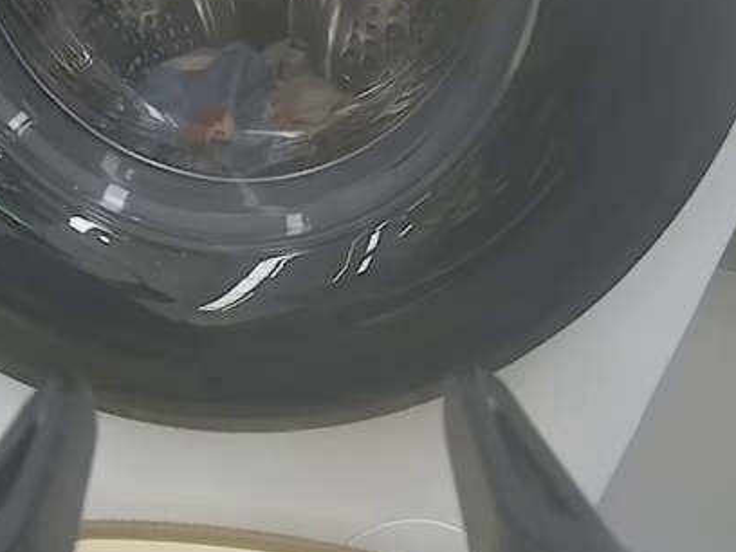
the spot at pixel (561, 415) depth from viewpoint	53.3cm
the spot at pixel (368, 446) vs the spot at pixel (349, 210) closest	The spot at pixel (349, 210)
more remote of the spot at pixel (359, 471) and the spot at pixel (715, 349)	The spot at pixel (715, 349)
